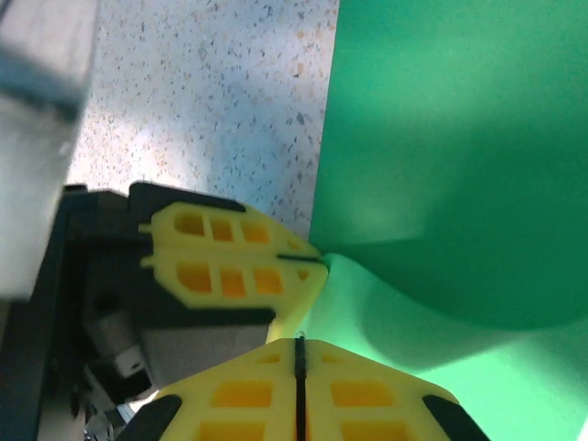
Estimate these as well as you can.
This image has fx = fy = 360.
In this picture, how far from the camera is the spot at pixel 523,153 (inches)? It's about 3.5 in away.
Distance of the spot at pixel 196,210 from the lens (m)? The camera is 0.116 m from the spot at pixel 196,210.
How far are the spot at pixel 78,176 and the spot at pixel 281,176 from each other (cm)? About 25.6 cm apart.
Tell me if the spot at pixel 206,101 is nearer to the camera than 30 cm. Yes.
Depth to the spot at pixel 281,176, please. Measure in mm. 147 mm.
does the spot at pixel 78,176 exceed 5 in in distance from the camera Yes.
